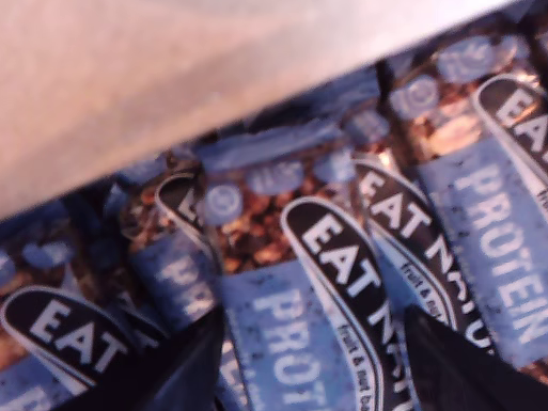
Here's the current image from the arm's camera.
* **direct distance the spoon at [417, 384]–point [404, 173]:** spoon not visible
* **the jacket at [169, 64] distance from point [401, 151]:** not visible
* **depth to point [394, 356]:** 12 centimetres
